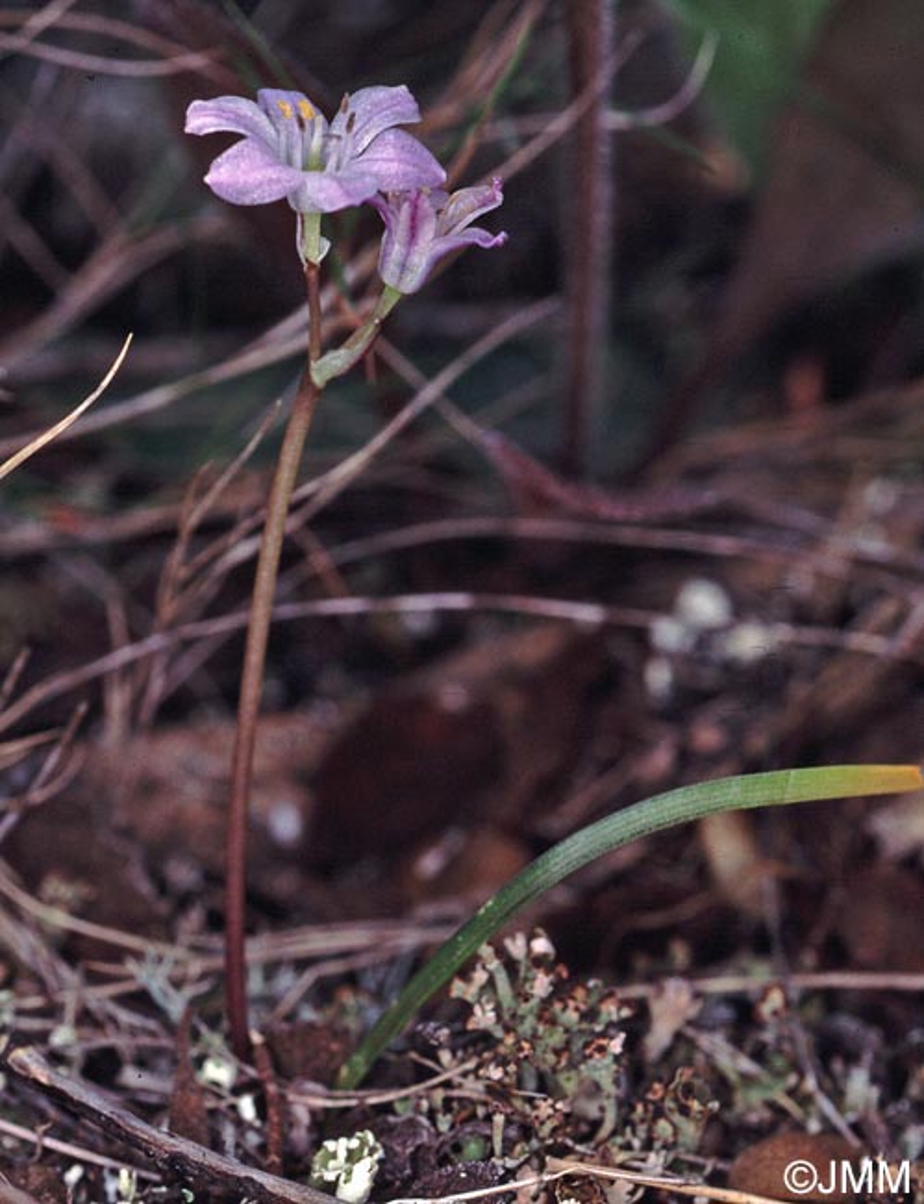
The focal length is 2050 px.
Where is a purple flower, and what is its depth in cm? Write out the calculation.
Location: (315, 149)
Edge pixels: (186, 130), (428, 150)
Apparent span = √((428 − 186)² + (150 − 130)²) = 243 px
Real span ≈ 2.0 cm
Depth = focal length × real span / apparent span = 2050 × 2.0 / 243 = 16.9 cm
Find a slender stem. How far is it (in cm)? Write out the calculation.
Location: (252, 675)
Edge pixels: (236, 1053), (308, 263)
Apparent span = √((308 − 236)² + (1053 − 263)²) = 793 px
Real span ≈ 7.0 cm
Depth = focal length × real span / apparent span = 2050 × 7.0 / 793 = 18.1 cm
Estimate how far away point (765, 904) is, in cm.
22.4
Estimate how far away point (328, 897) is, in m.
0.240
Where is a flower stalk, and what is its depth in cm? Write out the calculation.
Location: (408, 258)
Edge pixels: (237, 1051), (356, 95)
Apparent span = √((356 − 237)² + (1051 − 95)²) = 963 px
Real span ≈ 7.9 cm
Depth = focal length × real span / apparent span = 2050 × 7.9 / 963 = 16.8 cm
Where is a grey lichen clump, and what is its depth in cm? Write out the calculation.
Location: (549, 1038)
Edge pixels: (489, 947), (606, 1138)
Apparent span = √((606 − 489)² + (1138 − 947)²) = 224 px
Real span ≈ 2.0 cm
Depth = focal length × real span / apparent span = 2050 × 2.0 / 224 = 18.3 cm
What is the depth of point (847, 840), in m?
0.231
